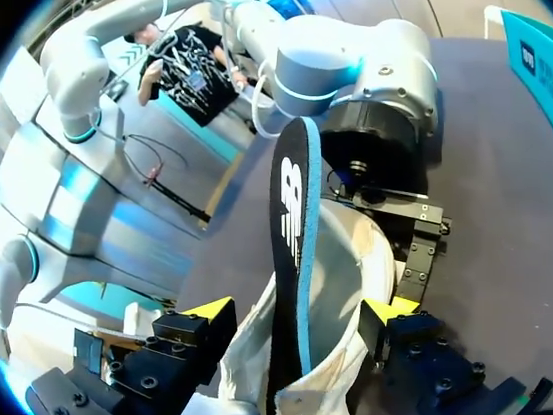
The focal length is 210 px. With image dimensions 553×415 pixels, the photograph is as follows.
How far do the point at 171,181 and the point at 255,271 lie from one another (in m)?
2.165

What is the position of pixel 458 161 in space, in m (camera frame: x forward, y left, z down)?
(0.173, -0.209, -0.060)

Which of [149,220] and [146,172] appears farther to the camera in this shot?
[146,172]

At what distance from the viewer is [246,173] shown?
1.465 feet

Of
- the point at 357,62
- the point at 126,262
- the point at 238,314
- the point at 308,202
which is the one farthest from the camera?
the point at 126,262

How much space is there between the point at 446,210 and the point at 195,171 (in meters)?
2.405

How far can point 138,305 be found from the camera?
4.686 ft

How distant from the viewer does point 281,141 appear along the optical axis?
4.66 inches

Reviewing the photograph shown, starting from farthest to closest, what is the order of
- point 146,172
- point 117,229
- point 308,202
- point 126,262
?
point 146,172 > point 126,262 > point 117,229 > point 308,202

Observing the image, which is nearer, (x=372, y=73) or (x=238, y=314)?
(x=372, y=73)

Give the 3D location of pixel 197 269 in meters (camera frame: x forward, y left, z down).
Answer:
(0.384, 0.159, 0.119)

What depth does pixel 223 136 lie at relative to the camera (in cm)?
130.1

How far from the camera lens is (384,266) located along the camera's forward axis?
0.351ft

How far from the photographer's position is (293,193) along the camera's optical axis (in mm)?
100

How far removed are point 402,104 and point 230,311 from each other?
212 millimetres

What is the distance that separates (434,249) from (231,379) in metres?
0.174

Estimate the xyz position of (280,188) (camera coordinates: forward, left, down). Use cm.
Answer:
(11.8, -0.2, -1.1)

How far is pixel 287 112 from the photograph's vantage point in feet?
1.060

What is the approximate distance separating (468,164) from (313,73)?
21.3 centimetres

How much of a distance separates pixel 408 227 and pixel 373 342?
0.329 feet

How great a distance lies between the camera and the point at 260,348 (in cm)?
13.6

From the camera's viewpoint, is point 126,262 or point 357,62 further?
point 126,262

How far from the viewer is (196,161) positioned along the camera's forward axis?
2250 millimetres
